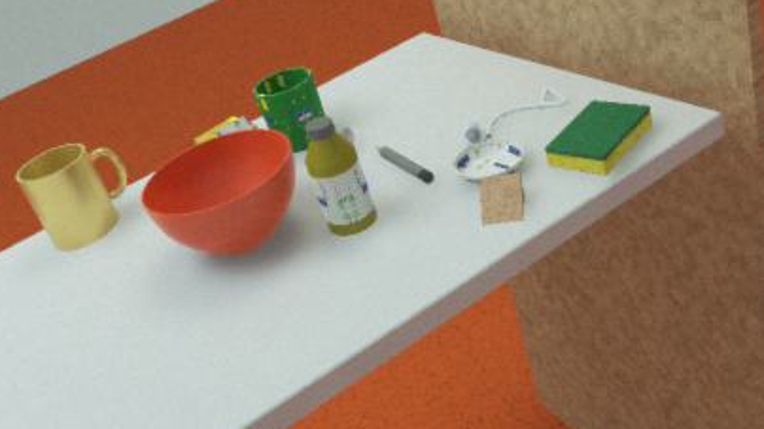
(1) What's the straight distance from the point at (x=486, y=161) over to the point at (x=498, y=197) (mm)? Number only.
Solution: 95
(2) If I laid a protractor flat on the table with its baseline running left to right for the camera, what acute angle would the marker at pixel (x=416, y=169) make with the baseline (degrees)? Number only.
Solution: 59
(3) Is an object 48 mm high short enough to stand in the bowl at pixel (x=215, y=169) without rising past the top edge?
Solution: yes
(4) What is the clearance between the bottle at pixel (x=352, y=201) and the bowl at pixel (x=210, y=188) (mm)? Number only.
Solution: 20
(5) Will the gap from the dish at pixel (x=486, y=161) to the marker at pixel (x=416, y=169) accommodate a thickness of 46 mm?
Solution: no
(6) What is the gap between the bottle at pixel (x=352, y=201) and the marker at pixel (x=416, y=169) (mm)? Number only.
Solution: 64
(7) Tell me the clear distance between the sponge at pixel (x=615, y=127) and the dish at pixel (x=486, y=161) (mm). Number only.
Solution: 25
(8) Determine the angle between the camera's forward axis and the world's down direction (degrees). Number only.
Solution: 58
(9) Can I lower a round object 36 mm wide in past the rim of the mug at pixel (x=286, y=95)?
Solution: yes
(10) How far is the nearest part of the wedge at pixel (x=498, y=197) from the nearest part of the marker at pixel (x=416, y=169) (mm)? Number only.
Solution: 78
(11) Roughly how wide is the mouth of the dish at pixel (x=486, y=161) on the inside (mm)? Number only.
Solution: 77
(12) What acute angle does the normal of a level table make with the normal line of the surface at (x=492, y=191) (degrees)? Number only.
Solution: 27
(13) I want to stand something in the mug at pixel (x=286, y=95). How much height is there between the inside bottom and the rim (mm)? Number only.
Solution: 86
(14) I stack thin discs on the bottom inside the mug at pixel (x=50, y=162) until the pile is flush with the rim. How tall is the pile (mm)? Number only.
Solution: 101
